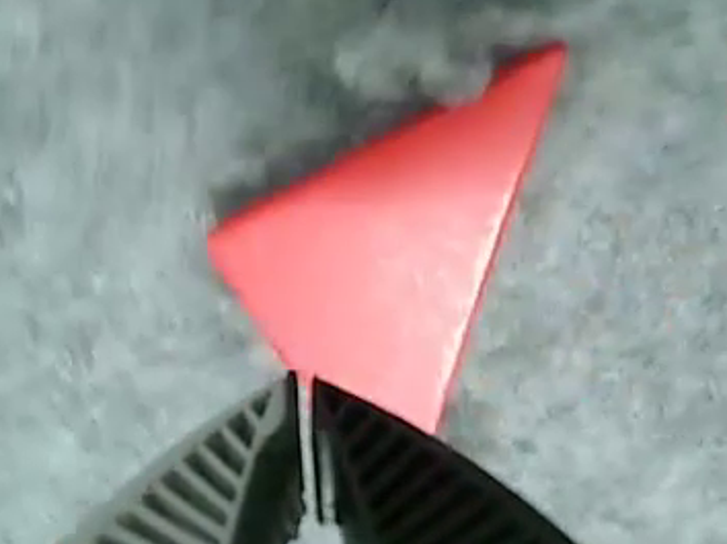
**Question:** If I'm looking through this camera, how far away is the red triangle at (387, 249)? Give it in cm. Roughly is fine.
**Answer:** 16 cm.

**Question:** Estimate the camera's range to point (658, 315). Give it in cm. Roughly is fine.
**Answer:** 17 cm.

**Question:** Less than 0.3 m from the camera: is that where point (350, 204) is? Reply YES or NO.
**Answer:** YES.

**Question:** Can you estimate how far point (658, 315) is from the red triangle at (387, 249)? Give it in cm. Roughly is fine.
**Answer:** 5 cm.

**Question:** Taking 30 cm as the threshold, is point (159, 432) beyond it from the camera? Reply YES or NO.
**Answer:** NO.

